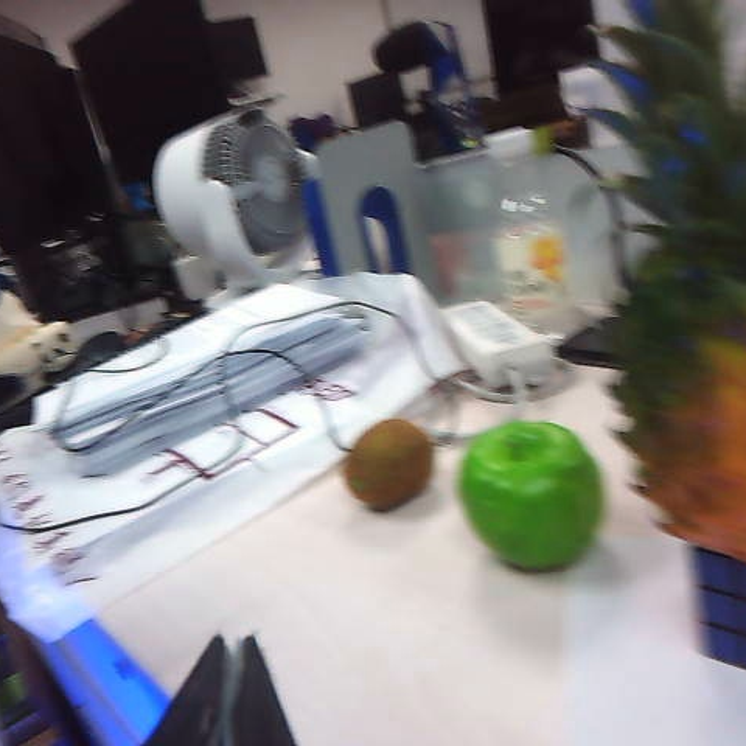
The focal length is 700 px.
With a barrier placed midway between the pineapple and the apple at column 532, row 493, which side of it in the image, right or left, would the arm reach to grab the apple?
Left
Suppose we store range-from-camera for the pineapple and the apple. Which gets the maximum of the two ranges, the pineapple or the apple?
The apple
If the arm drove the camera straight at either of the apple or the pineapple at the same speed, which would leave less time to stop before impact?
The pineapple
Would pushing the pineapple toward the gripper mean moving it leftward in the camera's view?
Yes
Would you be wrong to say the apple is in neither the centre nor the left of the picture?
No
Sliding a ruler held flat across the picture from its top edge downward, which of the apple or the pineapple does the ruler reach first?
The pineapple
